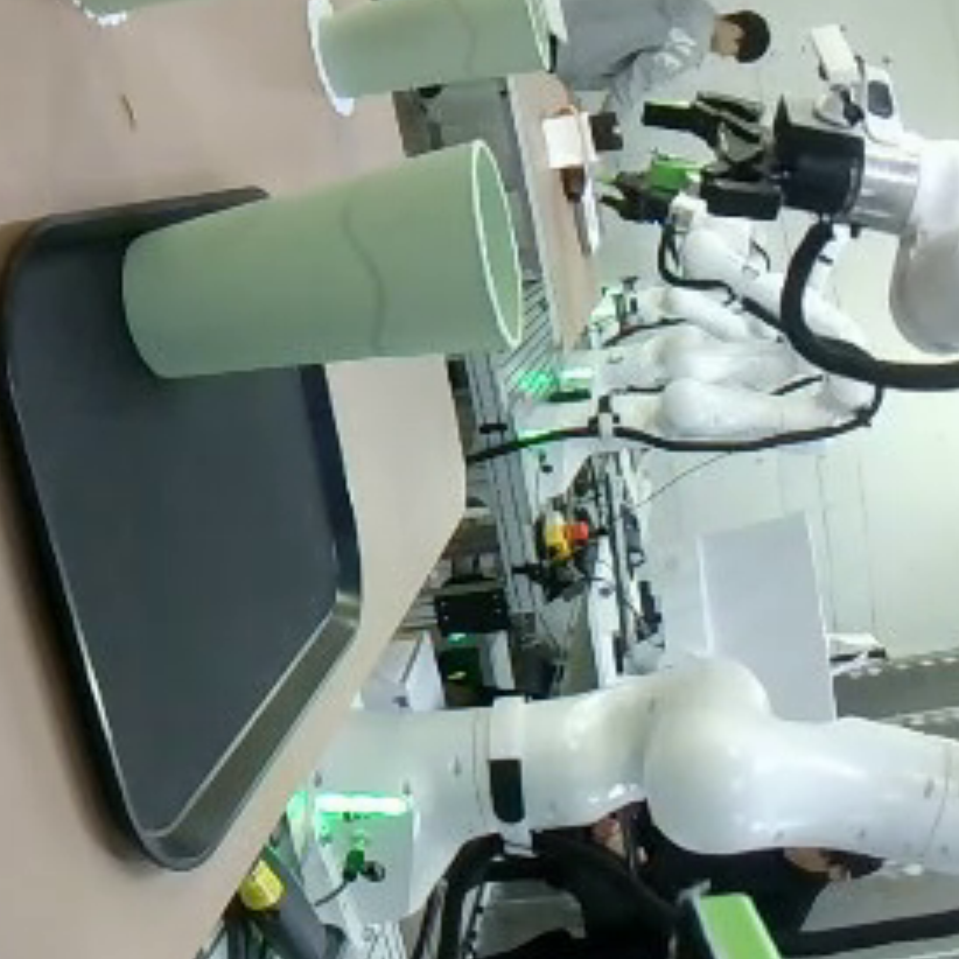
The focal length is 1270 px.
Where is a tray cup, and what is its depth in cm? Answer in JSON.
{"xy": [316, 271], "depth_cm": 49.5}
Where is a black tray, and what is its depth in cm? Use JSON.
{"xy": [169, 593], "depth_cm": 53.8}
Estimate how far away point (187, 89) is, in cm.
63.7
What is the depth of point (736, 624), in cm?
259.3
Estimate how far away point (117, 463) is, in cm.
50.8
